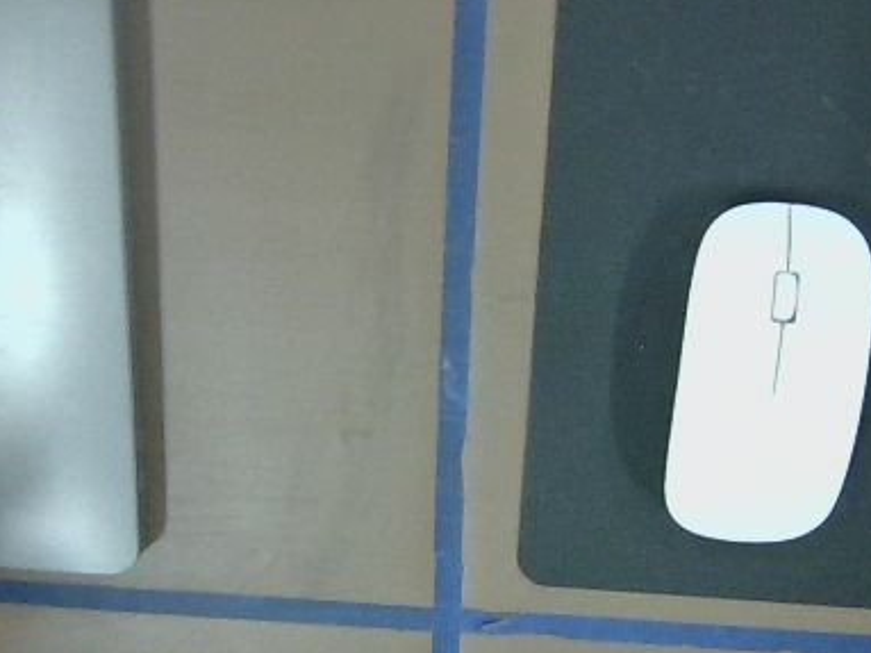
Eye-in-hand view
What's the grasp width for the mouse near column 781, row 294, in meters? 0.058
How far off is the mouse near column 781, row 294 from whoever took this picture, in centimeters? 32.2
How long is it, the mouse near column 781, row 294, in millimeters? 111
